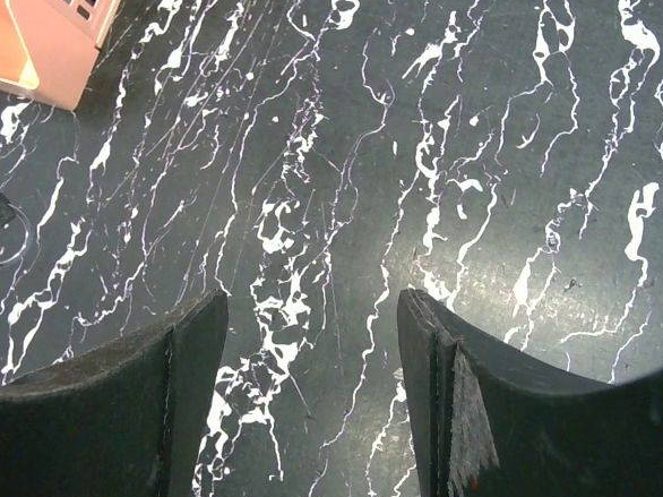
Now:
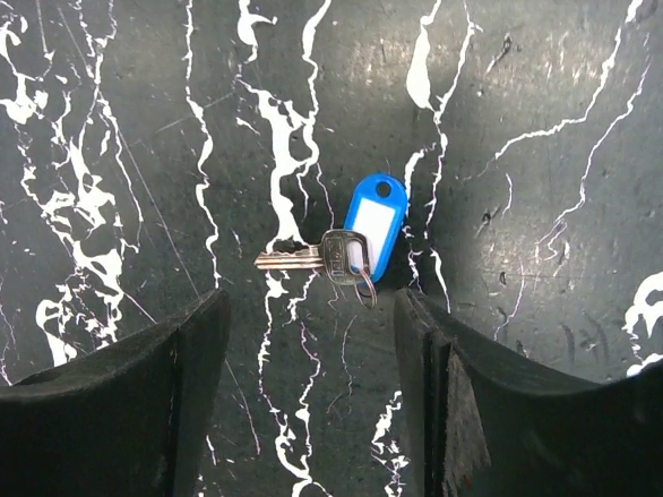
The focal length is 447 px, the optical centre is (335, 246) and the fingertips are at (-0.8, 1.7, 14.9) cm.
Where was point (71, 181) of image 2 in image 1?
[285, 293]
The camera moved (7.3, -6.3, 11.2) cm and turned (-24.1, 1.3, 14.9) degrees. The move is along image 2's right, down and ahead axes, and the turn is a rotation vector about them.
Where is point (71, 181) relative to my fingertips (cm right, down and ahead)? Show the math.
Same point in image 1: (285, 293)
Lens distortion: small
With the camera's turn undone = (285, 293) rotated by (24.1, -1.3, -14.9) degrees = (262, 116)
Parallax in x = 262 − 71 = 191 px
Pixels from centre = 262 − 335 = -73 px
Depth = (focal length × move right − pixels from centre × move ahead) ÷ parallax = (447 × 7.3 − (-73) × 11.2) ÷ 191 = (3263.1 − (-817.6)) ÷ 191 = 4080.7 ÷ 191 = 21.4 cm
Right of the camera ≈ -12.8 cm
Down from the camera ≈ -3.1 cm
Offset = (right, down, depth) − fingertips = (-12.8, -3.1, 21.4) − (-0.8, 1.7, 14.9) = (-12.0, -4.8, 6.5) cm
Is that point where the fingertips would close? no
